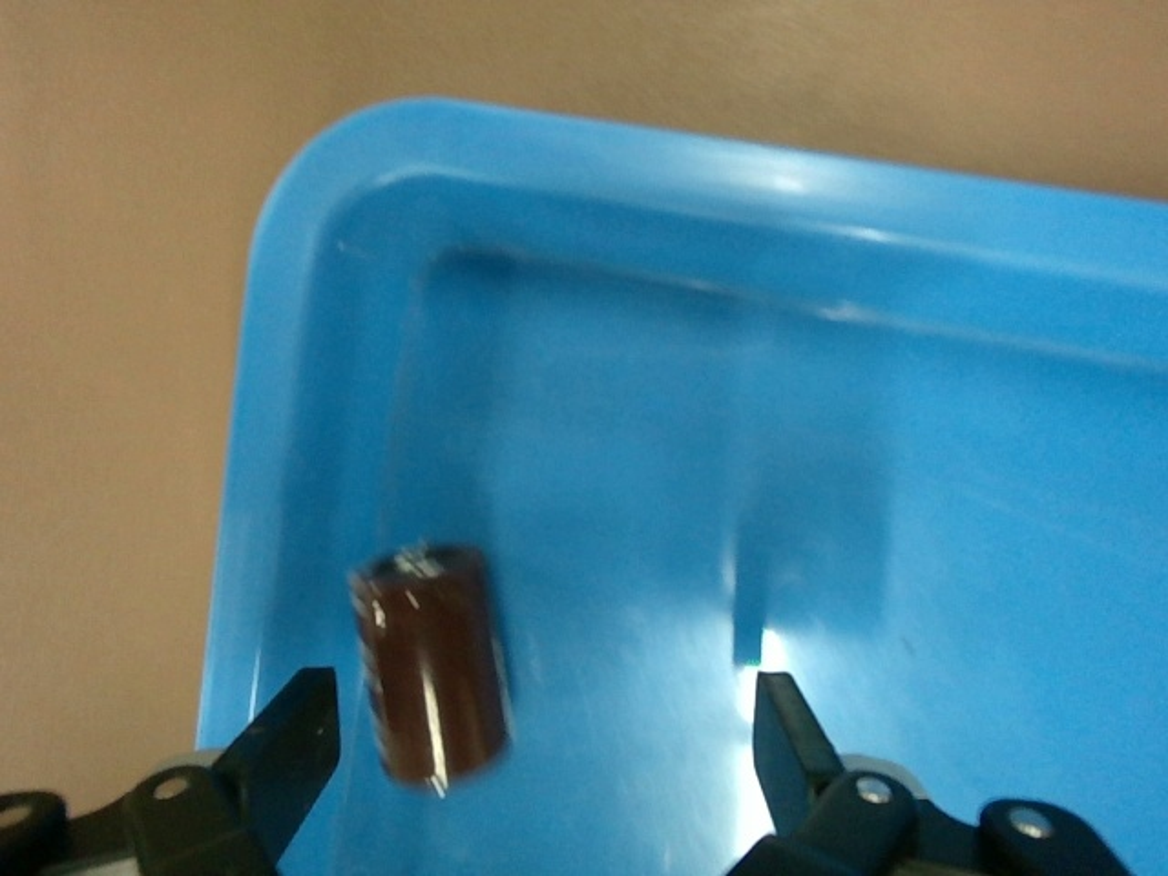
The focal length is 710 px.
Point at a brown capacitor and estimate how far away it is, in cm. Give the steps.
Location: (431, 667)
Endpoints: (414, 548), (448, 790)
Size in pixels = sqrt((448 - 414)**2 + (790 - 548)**2) = 244 px
Real size ~ 5.4 cm
Depth = focal length * real size / size in pixels = 710 * 5.4 / 244 = 15.7 cm
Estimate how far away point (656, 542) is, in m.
0.164
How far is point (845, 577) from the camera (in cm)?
15.9
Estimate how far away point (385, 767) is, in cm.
15.8
